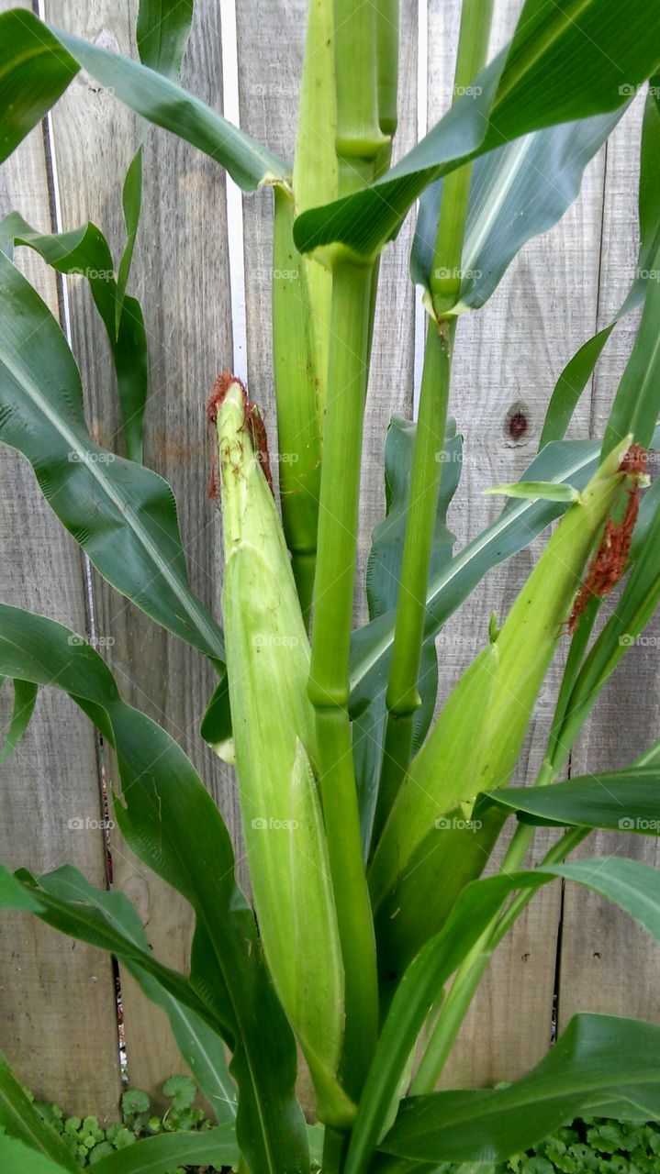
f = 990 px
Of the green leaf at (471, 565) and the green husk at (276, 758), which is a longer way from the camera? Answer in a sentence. Depth comparison of the green leaf at (471, 565) and the green husk at (276, 758): the farther is the green leaf.
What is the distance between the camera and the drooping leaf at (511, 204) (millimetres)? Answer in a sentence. Seen from the camera, the drooping leaf at (511, 204) lies at a depth of 379 mm.
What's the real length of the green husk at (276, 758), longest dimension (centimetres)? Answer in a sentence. Measured end to end, the green husk at (276, 758) is approximately 27 cm.
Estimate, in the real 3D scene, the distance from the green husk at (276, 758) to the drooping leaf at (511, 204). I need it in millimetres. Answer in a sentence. The segment joining the green husk at (276, 758) and the drooping leaf at (511, 204) has a length of 228 mm.
